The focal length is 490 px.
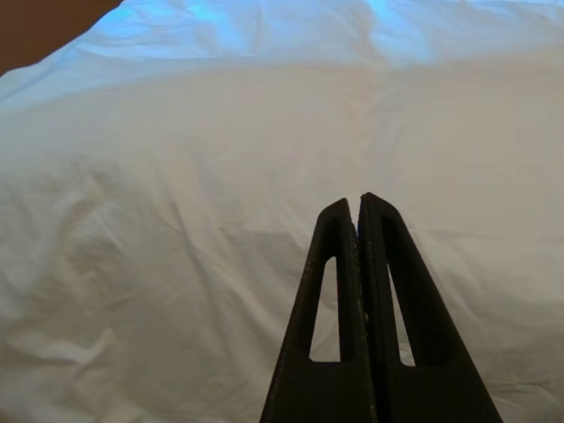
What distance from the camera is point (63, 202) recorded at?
1.851 ft

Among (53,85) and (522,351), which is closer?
(522,351)

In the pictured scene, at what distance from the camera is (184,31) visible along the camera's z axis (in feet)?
2.518

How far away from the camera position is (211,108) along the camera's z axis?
58.9 cm

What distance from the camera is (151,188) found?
54.1 cm

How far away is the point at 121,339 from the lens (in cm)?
59.8

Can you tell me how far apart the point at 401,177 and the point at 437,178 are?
37 millimetres

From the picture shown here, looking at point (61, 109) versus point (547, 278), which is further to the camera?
point (61, 109)

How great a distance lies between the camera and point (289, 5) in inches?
32.36

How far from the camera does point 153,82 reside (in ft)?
2.075

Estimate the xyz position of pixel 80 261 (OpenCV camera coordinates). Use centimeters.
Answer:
(-22.8, 5.7, 56.9)

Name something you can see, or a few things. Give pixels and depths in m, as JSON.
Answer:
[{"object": "duvet", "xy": [312, 145], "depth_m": 0.547}]

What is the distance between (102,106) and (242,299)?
11.46 inches

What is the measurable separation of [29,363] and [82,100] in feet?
1.102

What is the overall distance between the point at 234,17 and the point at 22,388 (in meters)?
0.614

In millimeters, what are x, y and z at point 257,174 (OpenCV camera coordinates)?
(-25, -40, 533)

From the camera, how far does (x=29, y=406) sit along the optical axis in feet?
2.113
